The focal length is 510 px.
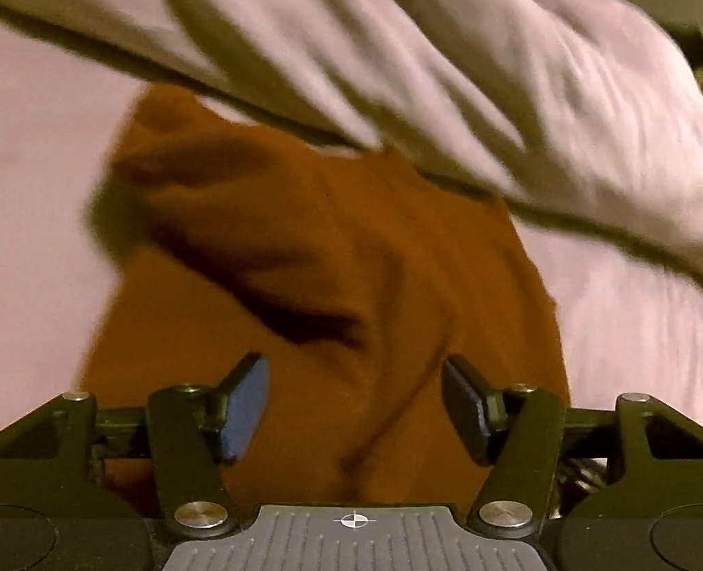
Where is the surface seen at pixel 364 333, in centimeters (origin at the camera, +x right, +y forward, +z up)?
(0.6, 23.3, -2.2)

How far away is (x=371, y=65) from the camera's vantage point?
14.12 inches

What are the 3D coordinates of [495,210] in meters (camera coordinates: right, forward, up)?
(0.123, 0.424, 0.063)

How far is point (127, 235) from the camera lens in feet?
0.918

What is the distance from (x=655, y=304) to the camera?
0.529 meters

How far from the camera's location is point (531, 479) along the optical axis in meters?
0.071

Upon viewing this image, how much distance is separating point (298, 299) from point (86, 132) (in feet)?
0.634

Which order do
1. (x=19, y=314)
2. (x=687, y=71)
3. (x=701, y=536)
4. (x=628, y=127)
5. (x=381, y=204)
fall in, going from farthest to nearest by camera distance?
(x=687, y=71)
(x=628, y=127)
(x=381, y=204)
(x=19, y=314)
(x=701, y=536)

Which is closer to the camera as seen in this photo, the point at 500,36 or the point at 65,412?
the point at 65,412

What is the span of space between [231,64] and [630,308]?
1.495 ft

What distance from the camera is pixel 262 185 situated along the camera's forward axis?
234 millimetres

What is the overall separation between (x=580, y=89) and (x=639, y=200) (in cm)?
14.9

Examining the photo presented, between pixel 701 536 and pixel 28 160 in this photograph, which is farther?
pixel 28 160

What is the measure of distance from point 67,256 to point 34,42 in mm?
185

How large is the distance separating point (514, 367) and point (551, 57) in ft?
0.842

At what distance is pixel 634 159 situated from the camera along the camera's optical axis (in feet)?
1.434

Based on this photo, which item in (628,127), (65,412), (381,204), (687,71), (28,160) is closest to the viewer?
(65,412)

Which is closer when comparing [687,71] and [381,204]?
[381,204]

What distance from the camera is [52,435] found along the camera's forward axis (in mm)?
83

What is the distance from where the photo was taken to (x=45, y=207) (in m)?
0.257

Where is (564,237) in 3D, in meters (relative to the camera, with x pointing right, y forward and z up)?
(0.213, 0.483, 0.045)

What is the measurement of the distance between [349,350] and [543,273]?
275 millimetres

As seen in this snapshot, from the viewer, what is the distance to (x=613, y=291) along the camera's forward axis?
0.488 meters
